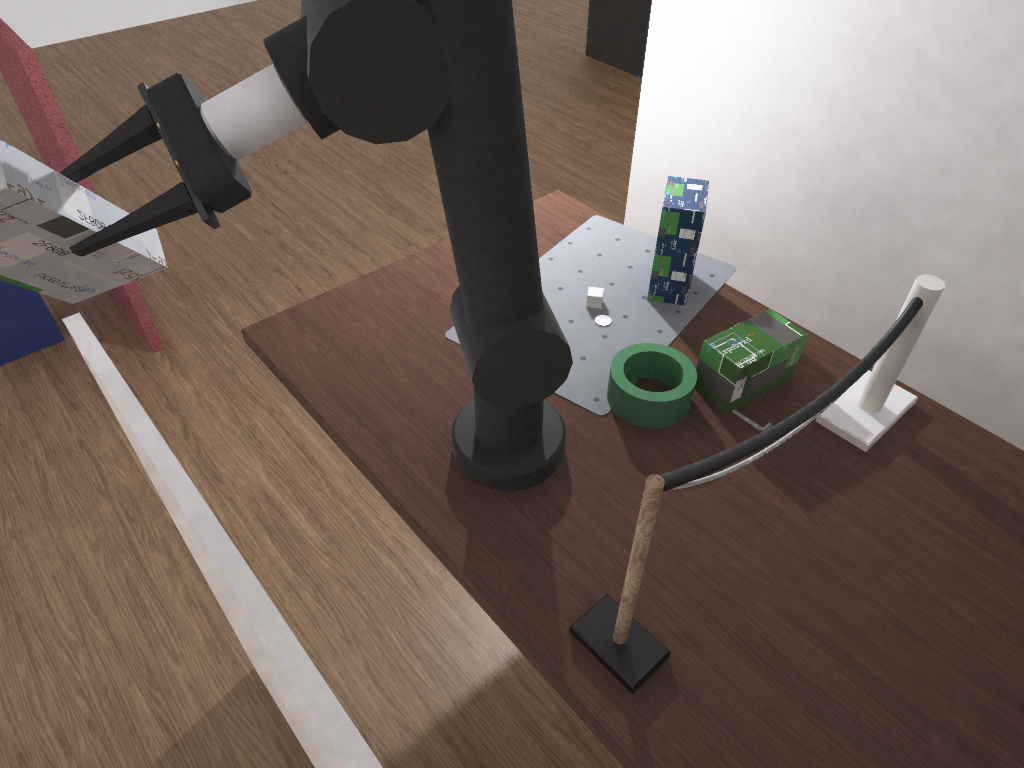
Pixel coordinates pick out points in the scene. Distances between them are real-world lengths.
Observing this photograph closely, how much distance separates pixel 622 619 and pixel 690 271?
0.563m

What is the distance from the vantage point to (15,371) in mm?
2206

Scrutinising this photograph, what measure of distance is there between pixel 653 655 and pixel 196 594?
133.3 cm

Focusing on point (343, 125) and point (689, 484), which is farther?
point (689, 484)

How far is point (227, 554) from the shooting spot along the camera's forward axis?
64.0 cm

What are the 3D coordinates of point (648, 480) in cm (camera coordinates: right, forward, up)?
(9.9, 52.2, -7.0)

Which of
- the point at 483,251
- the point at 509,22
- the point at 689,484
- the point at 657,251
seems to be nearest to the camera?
the point at 509,22

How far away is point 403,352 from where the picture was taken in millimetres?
1006

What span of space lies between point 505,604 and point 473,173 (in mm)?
422

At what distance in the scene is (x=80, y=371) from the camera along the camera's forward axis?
2.207 meters

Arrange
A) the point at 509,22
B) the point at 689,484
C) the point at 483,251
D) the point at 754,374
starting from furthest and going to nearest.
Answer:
the point at 754,374, the point at 483,251, the point at 689,484, the point at 509,22

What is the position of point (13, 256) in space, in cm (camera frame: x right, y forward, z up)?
(-37.3, 53.8, 9.6)

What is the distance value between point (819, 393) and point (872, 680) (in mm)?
389

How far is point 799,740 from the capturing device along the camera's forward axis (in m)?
0.635

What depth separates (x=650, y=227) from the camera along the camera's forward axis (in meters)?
1.499

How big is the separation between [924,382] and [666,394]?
573 mm

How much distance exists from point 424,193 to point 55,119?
1457mm

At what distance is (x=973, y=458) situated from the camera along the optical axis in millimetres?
870

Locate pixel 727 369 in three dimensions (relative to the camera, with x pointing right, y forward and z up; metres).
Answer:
(0.266, 0.887, 0.018)

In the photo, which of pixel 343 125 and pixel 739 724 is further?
pixel 739 724

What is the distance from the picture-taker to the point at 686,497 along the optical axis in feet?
2.712

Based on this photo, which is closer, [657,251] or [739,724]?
[739,724]

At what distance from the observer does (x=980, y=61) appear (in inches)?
36.05
